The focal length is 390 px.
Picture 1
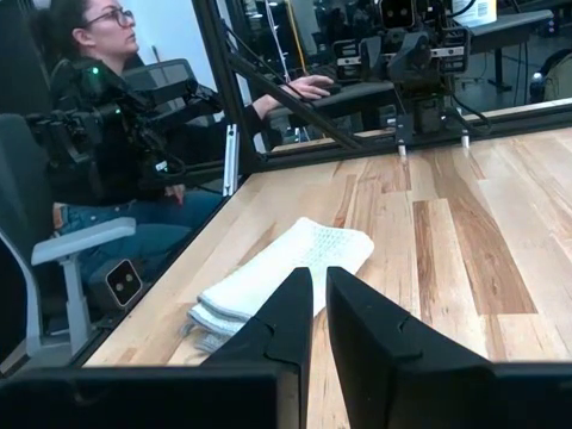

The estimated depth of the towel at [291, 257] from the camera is 44.2 cm.
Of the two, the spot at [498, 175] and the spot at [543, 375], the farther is the spot at [498, 175].
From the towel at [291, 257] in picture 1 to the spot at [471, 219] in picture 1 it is 21.5 cm.
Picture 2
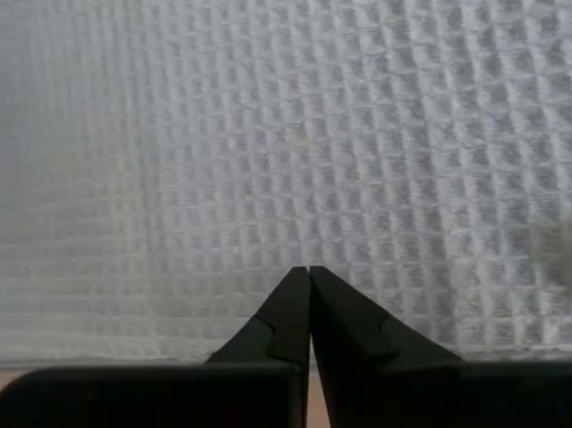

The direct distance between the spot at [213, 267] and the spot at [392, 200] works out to 6.6 cm.
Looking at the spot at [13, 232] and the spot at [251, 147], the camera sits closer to the spot at [251, 147].
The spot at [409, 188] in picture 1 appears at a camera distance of 56.9 cm.
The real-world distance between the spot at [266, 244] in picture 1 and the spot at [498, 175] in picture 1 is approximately 33.7 cm.
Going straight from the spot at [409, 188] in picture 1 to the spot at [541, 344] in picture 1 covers 31.9 cm.
